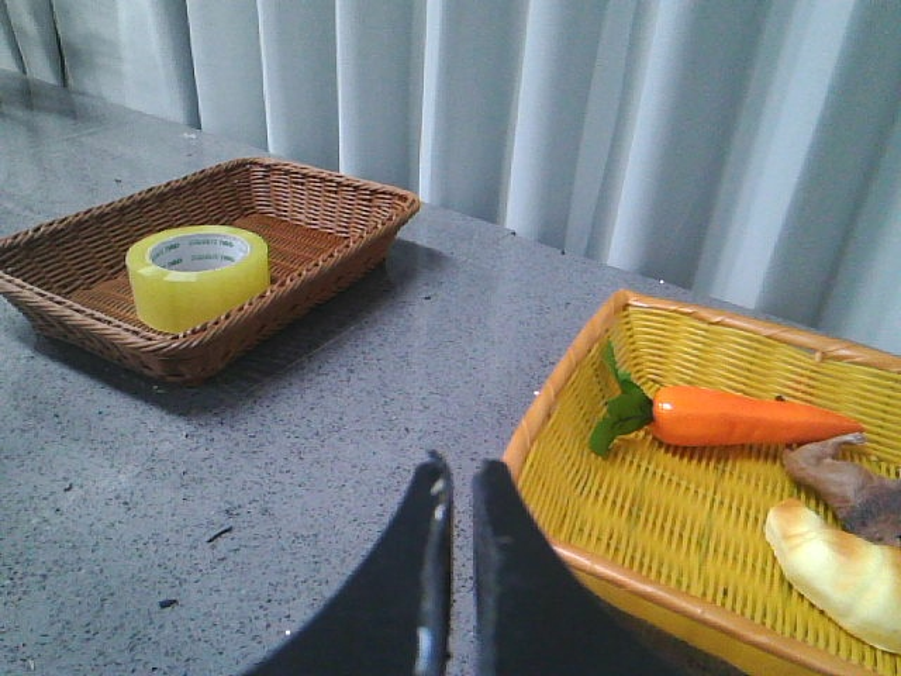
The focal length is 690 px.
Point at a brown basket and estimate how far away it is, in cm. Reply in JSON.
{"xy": [327, 224], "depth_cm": 74.5}
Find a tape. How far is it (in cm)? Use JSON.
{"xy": [192, 273], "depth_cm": 53.8}
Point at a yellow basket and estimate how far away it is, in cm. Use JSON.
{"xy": [655, 524], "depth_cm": 41.9}
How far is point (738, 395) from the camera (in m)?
0.475
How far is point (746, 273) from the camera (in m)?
0.692
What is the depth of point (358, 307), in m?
0.636
